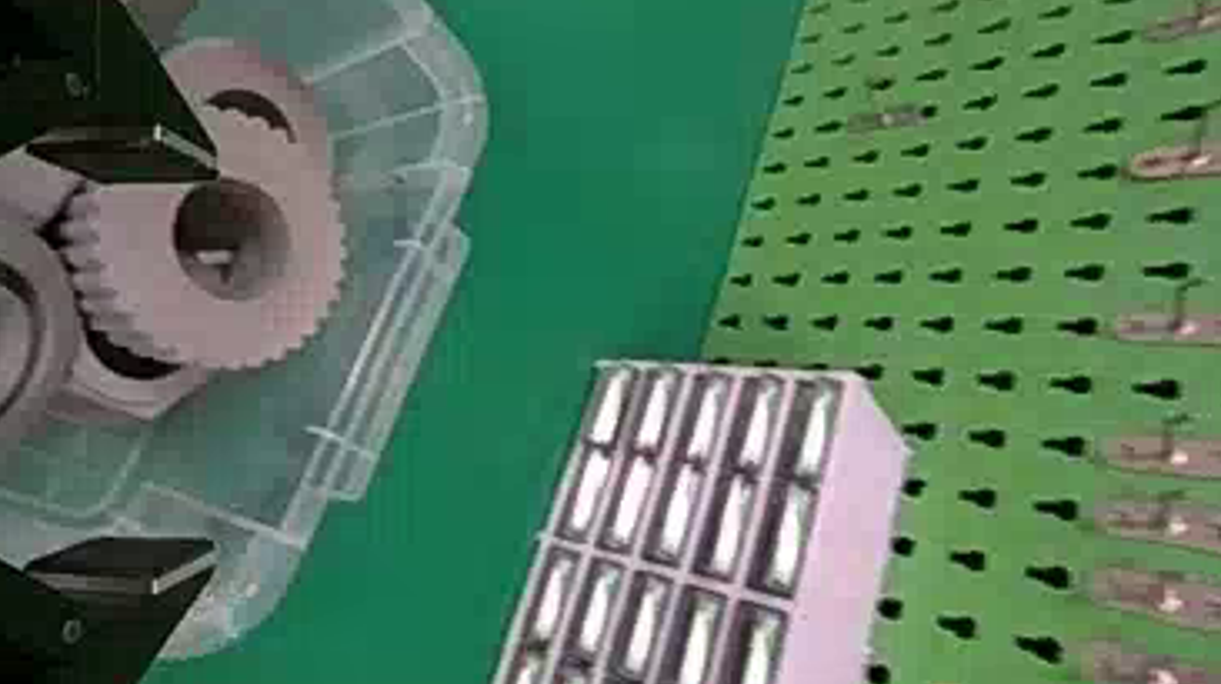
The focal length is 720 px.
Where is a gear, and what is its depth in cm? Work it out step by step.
Pixel: (215, 301)
Opposite edges: (107, 332), (323, 174)
Apparent size = sqrt((323 - 107)^2 + (332 - 174)^2) = 268 px
Physical size ≈ 11.3 cm
Depth = focal length * physical size / apparent size = 720 * 11.3 / 268 = 30.4 cm
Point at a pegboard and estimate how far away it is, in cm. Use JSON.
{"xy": [955, 241], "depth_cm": 65.5}
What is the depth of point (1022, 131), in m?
0.663
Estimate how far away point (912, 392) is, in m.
0.619
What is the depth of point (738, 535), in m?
0.491
